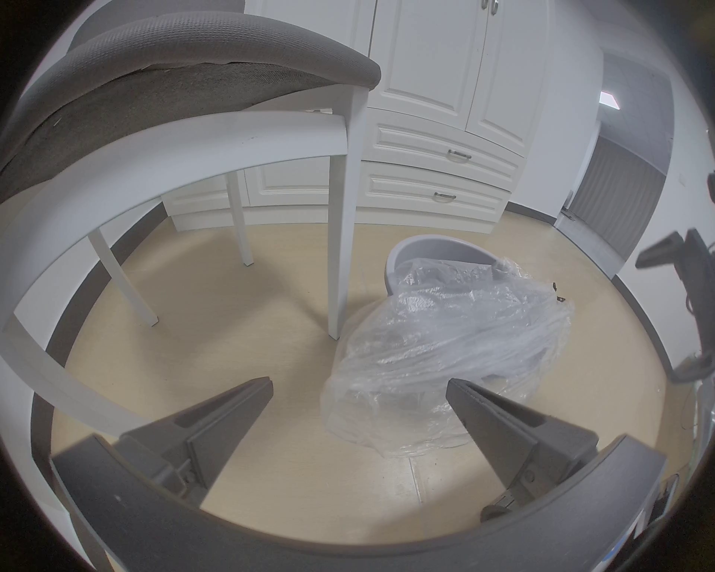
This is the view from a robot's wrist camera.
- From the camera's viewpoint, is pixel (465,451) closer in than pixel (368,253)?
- yes
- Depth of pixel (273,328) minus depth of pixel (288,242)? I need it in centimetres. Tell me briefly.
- Close to -24.3 centimeters.
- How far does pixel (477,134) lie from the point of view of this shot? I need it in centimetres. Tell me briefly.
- Estimated at 55.1 centimeters.
